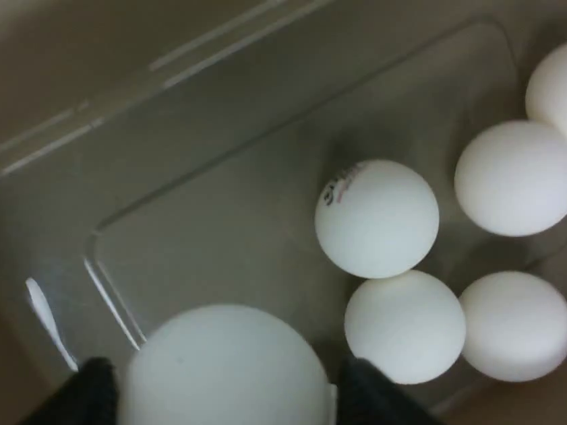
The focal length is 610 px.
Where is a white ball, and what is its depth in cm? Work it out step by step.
Location: (378, 213)
Edges: (326, 254), (429, 186)
Size in pixels = √((429 - 326)² + (254 - 186)²) = 123 px
Real size ≈ 4.0 cm
Depth = focal length × real size / size in pixels = 610 × 4.0 / 123 = 19.8 cm
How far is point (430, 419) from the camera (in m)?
0.091
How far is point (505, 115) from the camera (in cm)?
23.1
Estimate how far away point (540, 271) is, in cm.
24.3
